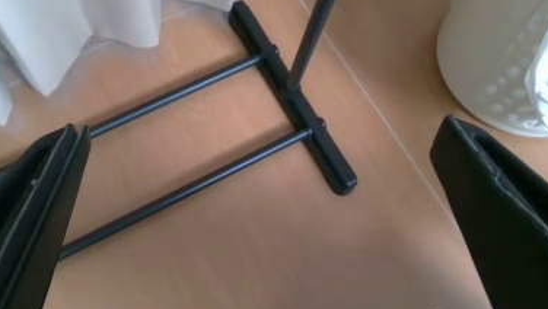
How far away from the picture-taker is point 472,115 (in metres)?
0.906

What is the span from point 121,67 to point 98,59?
4.6cm

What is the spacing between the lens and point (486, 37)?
77.2cm

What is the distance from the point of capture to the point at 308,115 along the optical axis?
0.831 meters

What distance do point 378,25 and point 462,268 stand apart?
47.4 centimetres

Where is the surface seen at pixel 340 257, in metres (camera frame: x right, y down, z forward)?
(0.104, 0.166, 0.788)

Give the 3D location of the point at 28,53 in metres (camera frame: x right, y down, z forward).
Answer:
(-0.355, -0.147, 0.655)

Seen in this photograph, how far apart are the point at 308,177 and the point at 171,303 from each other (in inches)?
12.08

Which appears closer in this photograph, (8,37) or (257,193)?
(8,37)

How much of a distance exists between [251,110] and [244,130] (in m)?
0.042

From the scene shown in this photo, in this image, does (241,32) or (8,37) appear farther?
(241,32)

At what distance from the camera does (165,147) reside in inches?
31.72

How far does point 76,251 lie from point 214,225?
221mm

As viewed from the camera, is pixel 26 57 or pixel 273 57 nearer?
pixel 26 57

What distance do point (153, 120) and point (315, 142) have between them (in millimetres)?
282

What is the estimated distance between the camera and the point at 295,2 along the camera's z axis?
94.9 centimetres

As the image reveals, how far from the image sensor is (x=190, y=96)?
2.778ft

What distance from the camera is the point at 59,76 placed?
2.514 ft

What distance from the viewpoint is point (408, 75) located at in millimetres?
926

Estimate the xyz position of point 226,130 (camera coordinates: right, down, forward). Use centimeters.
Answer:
(-8.6, -4.3, 83.4)

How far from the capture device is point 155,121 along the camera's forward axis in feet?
2.686
